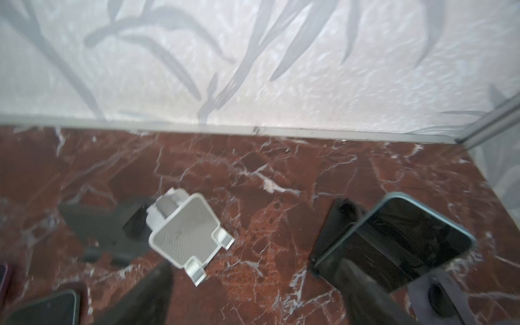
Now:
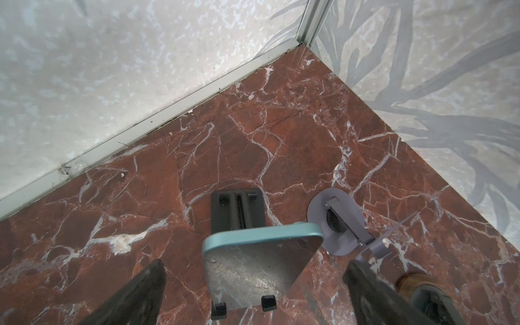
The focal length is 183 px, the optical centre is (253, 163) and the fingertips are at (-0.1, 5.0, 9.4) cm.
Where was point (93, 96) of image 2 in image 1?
[303, 101]
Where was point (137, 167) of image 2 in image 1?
[296, 151]
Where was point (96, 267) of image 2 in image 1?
[252, 187]
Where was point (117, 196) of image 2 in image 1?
[279, 159]
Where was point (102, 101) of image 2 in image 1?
[303, 106]
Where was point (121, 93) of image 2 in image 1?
[314, 107]
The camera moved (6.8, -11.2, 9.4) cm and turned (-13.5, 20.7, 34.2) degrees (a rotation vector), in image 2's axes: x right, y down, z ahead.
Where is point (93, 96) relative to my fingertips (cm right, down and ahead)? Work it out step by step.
In image 1: (303, 101)
Lens distortion: small
Corrected for the turn = (303, 101) rotated by (13.5, -20.7, -34.2) degrees = (178, 49)
Parallax in x = 178 - 93 = 85 px
Pixels from centre = 178 - 253 = -75 px
Depth = (focal length * move right - pixels from centre * move ahead) / parallax = (183 * 6.8 - (-75) * 9.4) / 85 = (1244.4 - (-705)) / 85 = 1949.4 / 85 = 22.9 cm
Right of the camera ≈ -20.0 cm
Down from the camera ≈ -7.9 cm
From the fingertips = (right, down, depth) - fingertips = (-20.0, -7.9, 22.9) - (-0.1, 5.0, 9.4) = (-19.9, -12.9, 13.5) cm
Is that point where the fingertips would close? no
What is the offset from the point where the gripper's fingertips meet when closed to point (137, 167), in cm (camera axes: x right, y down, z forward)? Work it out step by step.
In image 1: (296, 151)
Lens distortion: small
Corrected for the turn = (296, 151) rotated by (13.5, -20.7, -34.2) degrees = (205, 105)
Parallax in x = 205 - 137 = 68 px
Pixels from centre = 205 - 253 = -48 px
Depth = (focal length * move right - pixels from centre * move ahead) / parallax = (183 * 6.8 - (-48) * 9.4) / 68 = (1244.4 - (-451.2)) / 68 = 1695.6 / 68 = 24.9 cm
Right of the camera = (x - centre x) * depth / focal length = (137 - 253) * 24.9 / 183 = -15.8 cm
Down from the camera = (y - centre y) * depth / focal length = (167 - 163) * 24.9 / 183 = 0.5 cm
From the fingertips = (right, down, depth) - fingertips = (-15.8, 0.5, 24.9) - (-0.1, 5.0, 9.4) = (-15.7, -4.5, 15.5) cm
Is that point where the fingertips would close? no
